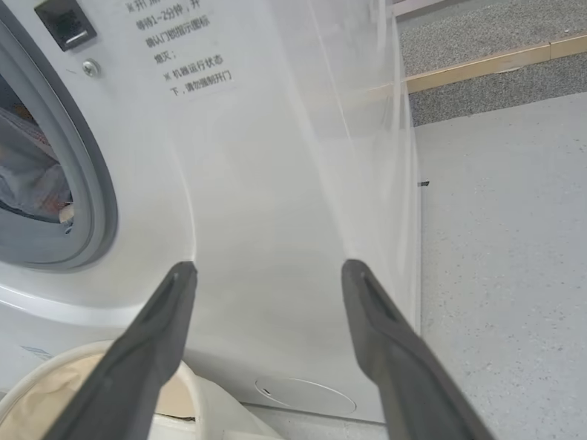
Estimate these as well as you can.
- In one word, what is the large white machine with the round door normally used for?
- Laundry
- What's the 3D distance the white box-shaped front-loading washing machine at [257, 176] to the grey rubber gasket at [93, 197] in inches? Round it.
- Straight line: 6 inches.
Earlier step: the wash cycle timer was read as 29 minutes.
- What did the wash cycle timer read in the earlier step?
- The wash cycle timer read 29 minutes.
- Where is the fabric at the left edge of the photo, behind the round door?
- The fabric is inside the machine with the round door.
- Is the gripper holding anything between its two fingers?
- No, nothing is held.
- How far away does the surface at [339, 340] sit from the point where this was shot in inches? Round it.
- Approximately 11 inches.
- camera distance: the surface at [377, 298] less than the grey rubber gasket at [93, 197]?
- yes
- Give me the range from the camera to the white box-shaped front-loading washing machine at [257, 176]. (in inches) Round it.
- Looks like 7 inches.
